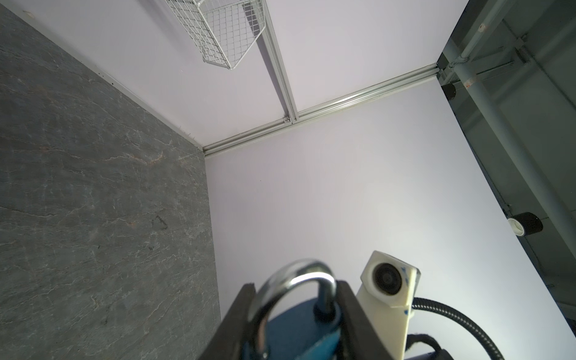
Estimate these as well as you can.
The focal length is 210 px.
**depth of the spot at pixel (106, 219)
In centimeters, please. Leave out the unit.**
38.8

**I need to know which of the spot at pixel (137, 120) and the spot at pixel (303, 155) is farther from the camera.**
spot at pixel (303, 155)

**Can you tell me whether the spot at pixel (395, 209) or the spot at pixel (137, 195) is closer to the camera?**
spot at pixel (137, 195)

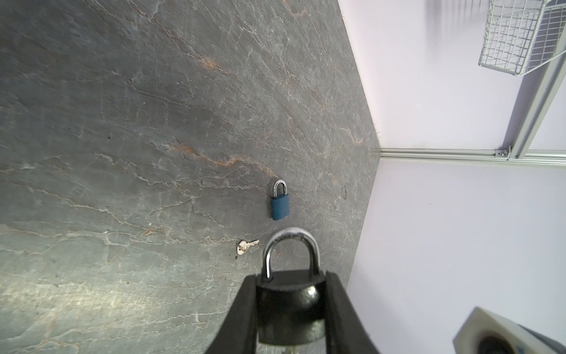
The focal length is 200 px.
**depth of the spot at pixel (150, 68)
In centimeters, please. Leave out the unit.**
19.2

**I need to know which of the spot at pixel (322, 204) and the spot at pixel (486, 107) is farther from the camera.**
spot at pixel (486, 107)

**Can you tell me whether the spot at pixel (488, 101) or the spot at pixel (425, 154) is closer to the camera?**
spot at pixel (488, 101)

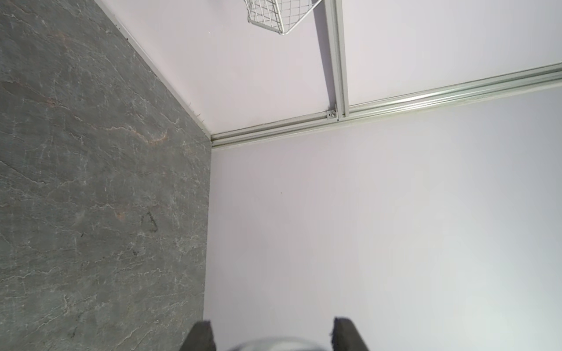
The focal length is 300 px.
**depth of the spot at pixel (93, 152)
In centimeters, please. Leave out the unit.**
42.6

**I need to know which of the spot at pixel (443, 312) and the spot at pixel (114, 173) is farther from the camera.**
spot at pixel (443, 312)

**Can you tell me whether the spot at pixel (151, 113) or the spot at pixel (476, 203) is closer to the camera?**
spot at pixel (151, 113)

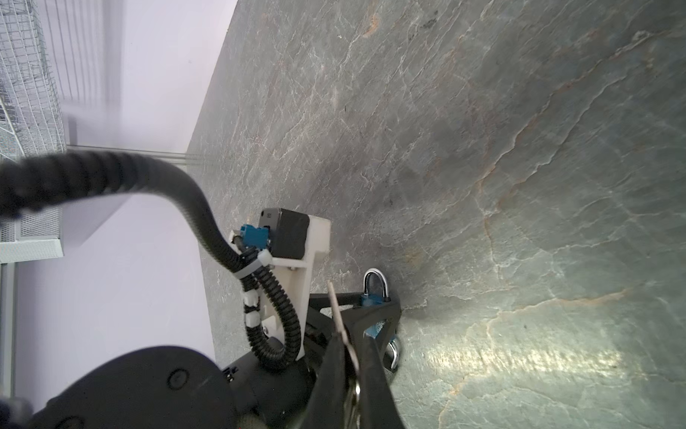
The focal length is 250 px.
**depth of the spot at pixel (395, 282)
In centimeters, please. Leave out the unit.**
24.3

**I need to know which of the spot at pixel (227, 51) and the spot at pixel (613, 85) is farther from the camera.**
spot at pixel (227, 51)

**Can you tell me whether the spot at pixel (215, 15) or the spot at pixel (467, 203) is closer to the camera?**
spot at pixel (467, 203)

